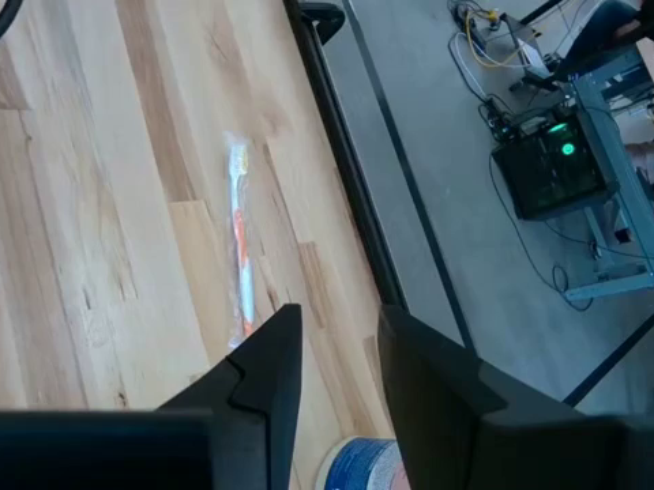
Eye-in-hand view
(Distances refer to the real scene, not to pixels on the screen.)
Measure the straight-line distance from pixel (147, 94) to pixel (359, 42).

about 6.9 feet

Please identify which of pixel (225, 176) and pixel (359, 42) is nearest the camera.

pixel (225, 176)

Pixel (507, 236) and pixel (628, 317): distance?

about 5.2 feet

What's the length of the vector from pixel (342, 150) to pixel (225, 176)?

about 0.5 feet

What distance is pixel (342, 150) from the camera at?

about 1.8 feet

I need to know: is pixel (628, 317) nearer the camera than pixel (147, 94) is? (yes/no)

no

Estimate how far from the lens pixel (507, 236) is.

about 8.7 feet

